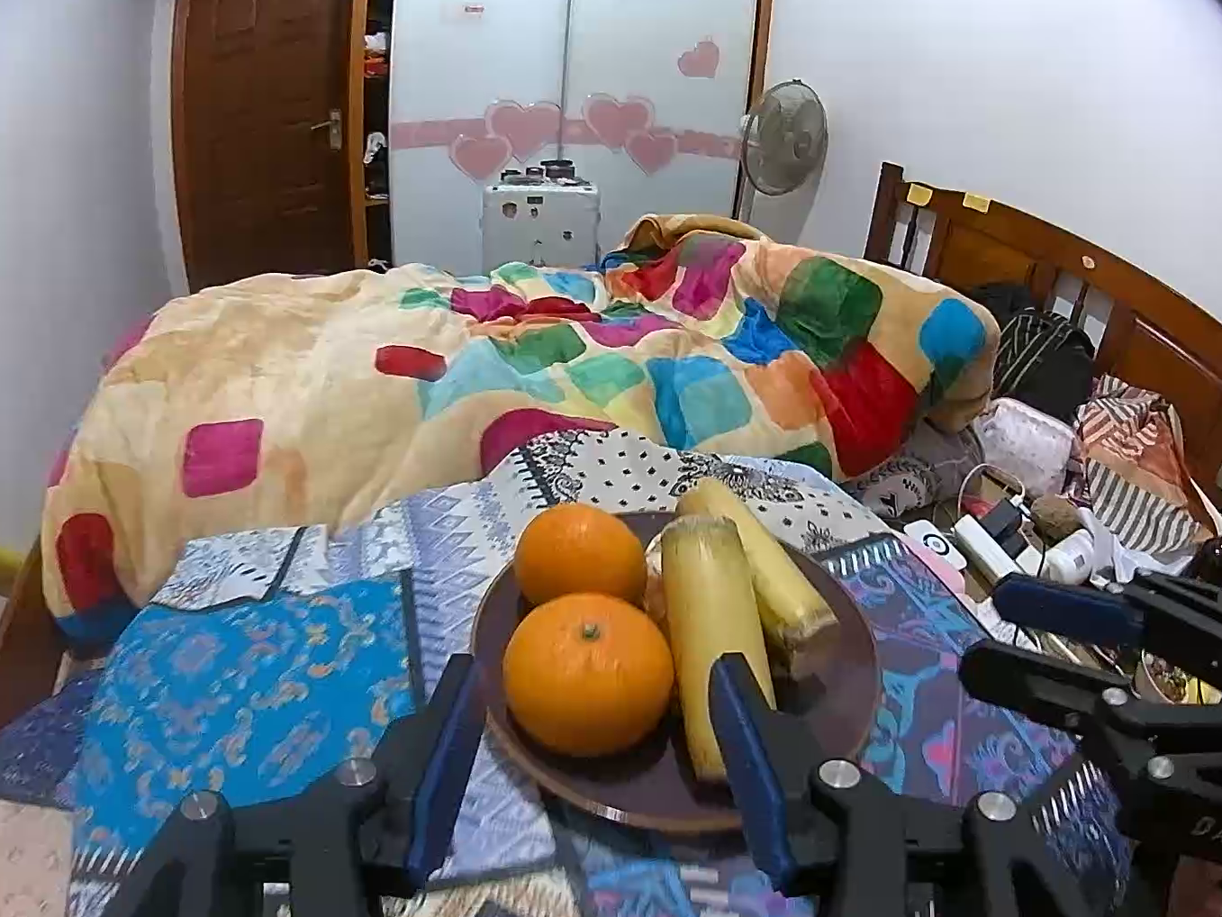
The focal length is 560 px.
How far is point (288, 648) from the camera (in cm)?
25.4
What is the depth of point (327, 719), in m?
0.227
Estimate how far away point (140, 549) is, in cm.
42.6
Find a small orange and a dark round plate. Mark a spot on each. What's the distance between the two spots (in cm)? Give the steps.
Small orange: pixel (585, 663), depth ≈ 19.4 cm
Dark round plate: pixel (645, 785), depth ≈ 20.3 cm
Difference in the image plane ≈ 5.9 cm
Depth difference = 20.3 - 19.4 = 0.9 cm
Straight-line distance = √(difference in the image plane² + depth difference²) = √(5.9² + 0.9²) = 6.0 cm
